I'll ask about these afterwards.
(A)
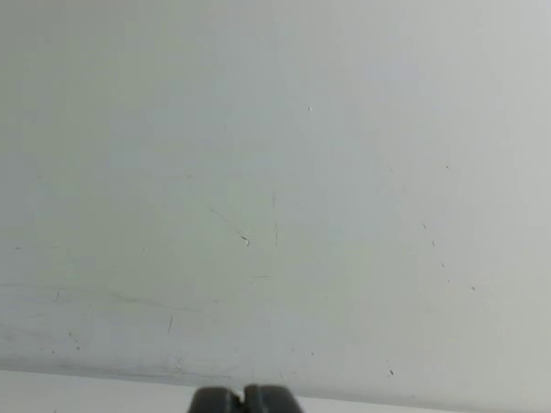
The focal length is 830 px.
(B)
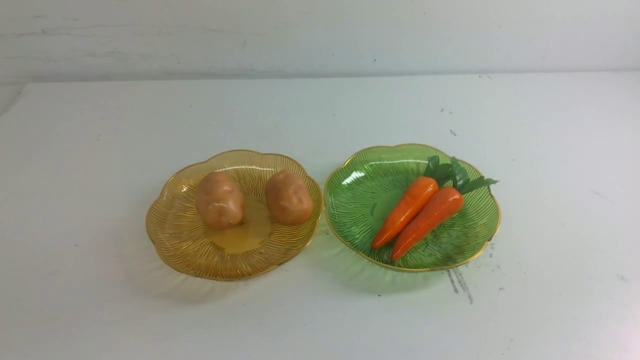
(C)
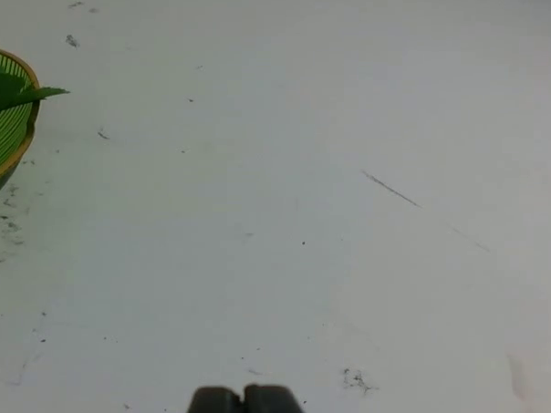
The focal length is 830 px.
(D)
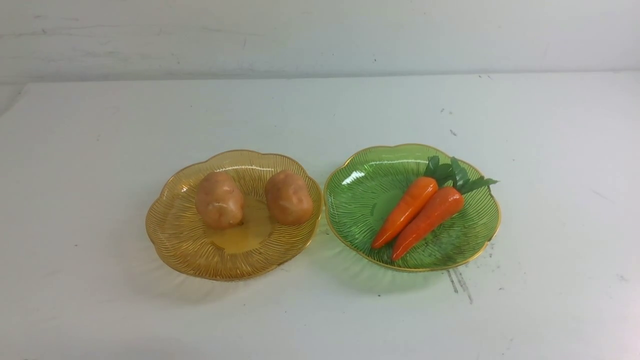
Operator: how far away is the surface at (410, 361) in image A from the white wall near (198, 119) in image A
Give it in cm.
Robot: 33 centimeters.
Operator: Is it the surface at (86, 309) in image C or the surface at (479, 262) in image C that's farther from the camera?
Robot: The surface at (479, 262) in image C.
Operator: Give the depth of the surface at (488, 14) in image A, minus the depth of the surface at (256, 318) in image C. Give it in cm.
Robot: 39 centimeters.
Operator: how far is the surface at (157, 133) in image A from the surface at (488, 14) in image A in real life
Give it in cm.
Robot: 33 centimeters.
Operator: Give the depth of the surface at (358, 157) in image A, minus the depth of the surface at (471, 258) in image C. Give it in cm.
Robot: 39 centimeters.
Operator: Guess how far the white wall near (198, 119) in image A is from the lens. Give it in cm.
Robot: 83 centimeters.
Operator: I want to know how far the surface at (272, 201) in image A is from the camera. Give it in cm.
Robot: 83 centimeters.
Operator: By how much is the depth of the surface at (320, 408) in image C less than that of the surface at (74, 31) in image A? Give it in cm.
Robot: 52 centimeters.
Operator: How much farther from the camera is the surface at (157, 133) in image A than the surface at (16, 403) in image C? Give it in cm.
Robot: 54 centimeters.
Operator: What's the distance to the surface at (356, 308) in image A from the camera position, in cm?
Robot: 85 centimeters.
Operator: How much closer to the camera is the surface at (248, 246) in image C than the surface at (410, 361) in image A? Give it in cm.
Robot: 45 centimeters.
